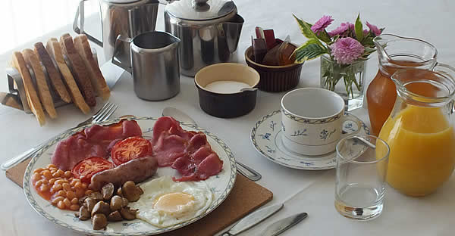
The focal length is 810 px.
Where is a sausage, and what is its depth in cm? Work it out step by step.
Location: (126, 172)
Edges: (89, 186), (157, 163)
Size in pixels = sqrt((157 - 89)^2 + (186 - 163)^2) = 72 px
Real size: about 8.6 cm
Depth = focal length * real size / size in pixels = 810 * 8.6 / 72 = 96.8 cm
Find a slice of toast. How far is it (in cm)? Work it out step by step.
Location: (67, 74)
Edges: (49, 38), (86, 113)
Size in pixels = sqrt((86 - 49)^2 + (113 - 38)^2) = 84 px
Real size: about 11.8 cm
Depth = focal length * real size / size in pixels = 810 * 11.8 / 84 = 113.8 cm
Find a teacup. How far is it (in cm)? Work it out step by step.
Location: (312, 120)
Edges: (305, 154), (319, 88)
Size in pixels = sqrt((319 - 305)^2 + (154 - 88)^2) = 67 px
Real size: about 8.5 cm
Depth = focal length * real size / size in pixels = 810 * 8.5 / 67 = 102.8 cm
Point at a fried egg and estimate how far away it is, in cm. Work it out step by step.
Location: (172, 201)
Edges: (130, 206), (212, 196)
Size in pixels = sqrt((212 - 130)^2 + (206 - 196)^2) = 83 px
Real size: about 9.6 cm
Depth = focal length * real size / size in pixels = 810 * 9.6 / 83 = 93.7 cm
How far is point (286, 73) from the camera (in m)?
1.171
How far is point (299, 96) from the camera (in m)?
1.056
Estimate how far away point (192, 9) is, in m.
1.189
